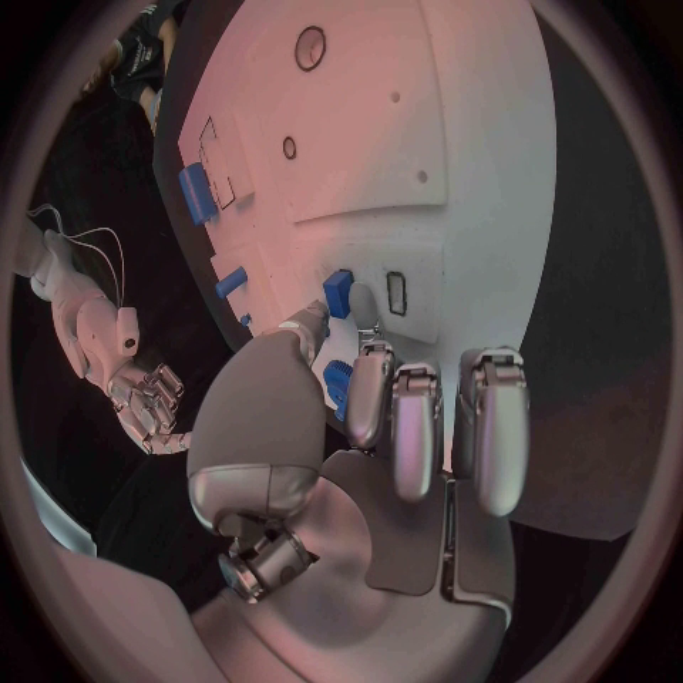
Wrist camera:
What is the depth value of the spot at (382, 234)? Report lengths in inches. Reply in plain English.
The distance from the camera to the spot at (382, 234) is 4.2 inches.

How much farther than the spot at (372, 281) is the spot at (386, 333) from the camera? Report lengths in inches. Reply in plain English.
The additional distance from the camera to the spot at (386, 333), beyond the spot at (372, 281), is 1.0 inches.

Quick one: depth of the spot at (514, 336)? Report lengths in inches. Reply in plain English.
Along the camera's viewing axis, the spot at (514, 336) is 3.4 inches out.

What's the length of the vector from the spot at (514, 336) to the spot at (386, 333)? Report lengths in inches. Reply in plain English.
The vector from the spot at (514, 336) to the spot at (386, 333) has a length of 3.5 inches.

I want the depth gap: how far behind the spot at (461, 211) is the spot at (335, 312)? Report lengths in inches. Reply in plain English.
The camera's distance to the spot at (335, 312) is greater than its distance to the spot at (461, 211) by 2.1 inches.

